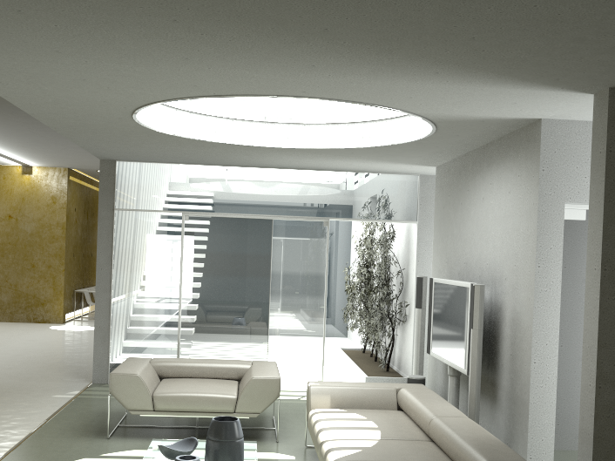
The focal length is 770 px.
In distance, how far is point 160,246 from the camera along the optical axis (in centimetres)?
935

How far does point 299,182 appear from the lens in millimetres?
9505

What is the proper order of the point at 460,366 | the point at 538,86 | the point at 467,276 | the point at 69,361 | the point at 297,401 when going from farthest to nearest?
the point at 69,361
the point at 297,401
the point at 467,276
the point at 460,366
the point at 538,86

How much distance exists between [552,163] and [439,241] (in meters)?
2.90

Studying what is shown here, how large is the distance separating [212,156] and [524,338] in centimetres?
425

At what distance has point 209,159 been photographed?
8.95 m

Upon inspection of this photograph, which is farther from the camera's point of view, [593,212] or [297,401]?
[297,401]

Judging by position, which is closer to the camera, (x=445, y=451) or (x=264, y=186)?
(x=445, y=451)

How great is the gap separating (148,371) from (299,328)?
2771 millimetres

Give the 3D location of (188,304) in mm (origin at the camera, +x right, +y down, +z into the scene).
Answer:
(-1441, 898, 9316)

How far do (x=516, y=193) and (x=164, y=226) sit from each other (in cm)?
469

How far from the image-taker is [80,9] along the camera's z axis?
3.49 metres

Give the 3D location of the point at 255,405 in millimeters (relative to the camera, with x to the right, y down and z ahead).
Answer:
(-450, 1522, 6645)

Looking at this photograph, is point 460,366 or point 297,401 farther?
point 297,401

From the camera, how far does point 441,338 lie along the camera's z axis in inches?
288

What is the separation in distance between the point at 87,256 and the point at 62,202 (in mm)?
2570

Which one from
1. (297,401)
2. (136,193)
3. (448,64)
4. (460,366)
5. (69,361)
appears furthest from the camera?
(69,361)

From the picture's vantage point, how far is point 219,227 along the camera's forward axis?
30.7 ft

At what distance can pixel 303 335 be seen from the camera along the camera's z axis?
30.9 ft

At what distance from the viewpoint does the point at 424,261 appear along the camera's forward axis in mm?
9594

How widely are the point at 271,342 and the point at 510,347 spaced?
3.92 m

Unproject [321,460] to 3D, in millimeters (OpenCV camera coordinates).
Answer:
(88, 1500, 4973)

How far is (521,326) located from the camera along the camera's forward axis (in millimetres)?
5834
